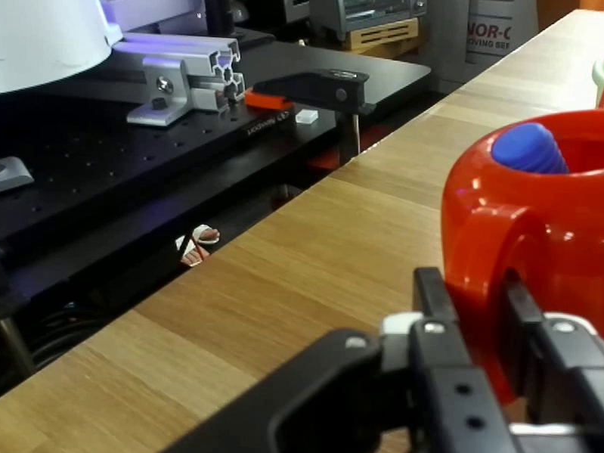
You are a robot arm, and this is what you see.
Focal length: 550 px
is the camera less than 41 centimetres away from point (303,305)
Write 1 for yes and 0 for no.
1
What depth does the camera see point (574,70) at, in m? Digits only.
0.535
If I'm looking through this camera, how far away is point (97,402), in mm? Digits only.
236
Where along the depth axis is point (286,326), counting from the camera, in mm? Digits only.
262
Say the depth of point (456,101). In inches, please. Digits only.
19.0
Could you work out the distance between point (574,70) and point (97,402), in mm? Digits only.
519
